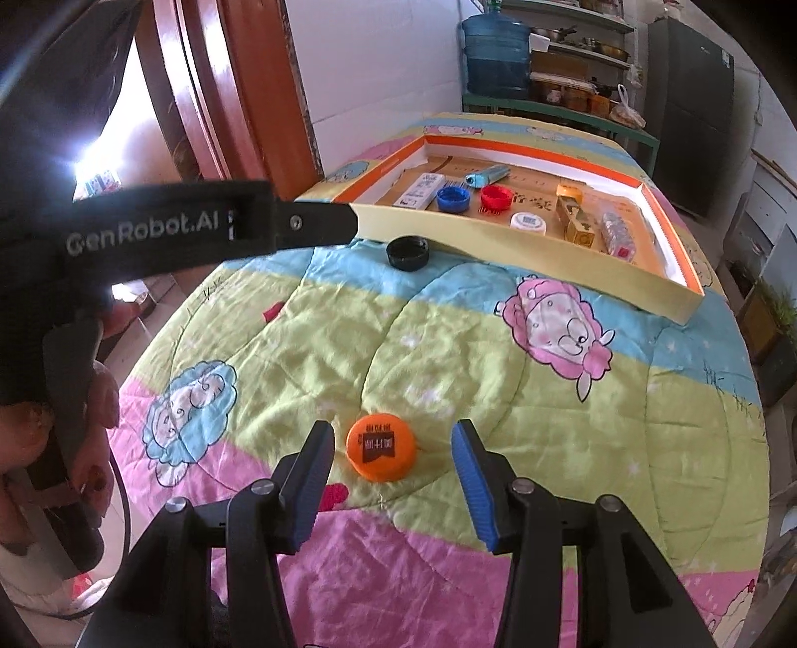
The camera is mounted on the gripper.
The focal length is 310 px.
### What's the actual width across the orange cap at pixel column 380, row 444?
Approximately 0.029 m

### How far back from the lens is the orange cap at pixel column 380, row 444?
Approximately 0.123 m

